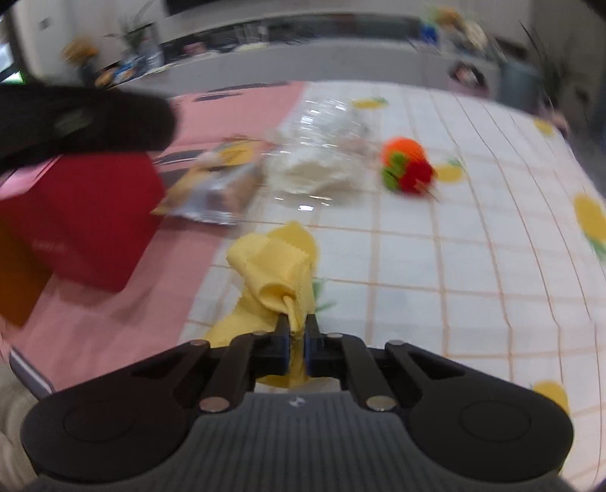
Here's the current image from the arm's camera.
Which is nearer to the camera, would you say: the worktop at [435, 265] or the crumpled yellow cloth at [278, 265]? The crumpled yellow cloth is nearer the lens.
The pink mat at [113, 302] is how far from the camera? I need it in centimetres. That's 17.7 cm.
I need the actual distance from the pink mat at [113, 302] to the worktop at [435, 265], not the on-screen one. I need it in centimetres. I'd say 22.9 cm.
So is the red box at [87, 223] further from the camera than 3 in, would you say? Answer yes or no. Yes
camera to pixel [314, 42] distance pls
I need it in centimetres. About 126.0 cm.
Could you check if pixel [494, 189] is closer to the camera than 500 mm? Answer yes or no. Yes
